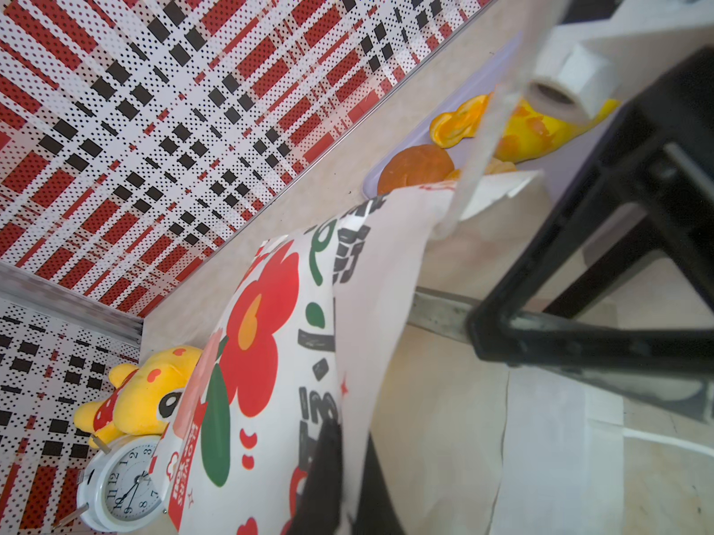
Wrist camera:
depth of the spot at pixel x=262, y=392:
126 millimeters
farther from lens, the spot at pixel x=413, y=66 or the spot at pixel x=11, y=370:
the spot at pixel x=413, y=66
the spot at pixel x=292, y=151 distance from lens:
582 millimeters
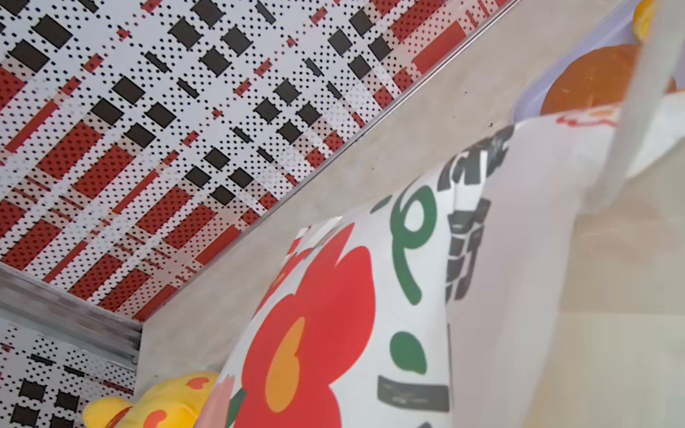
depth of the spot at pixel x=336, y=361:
136 millimeters
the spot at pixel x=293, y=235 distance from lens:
550 millimeters
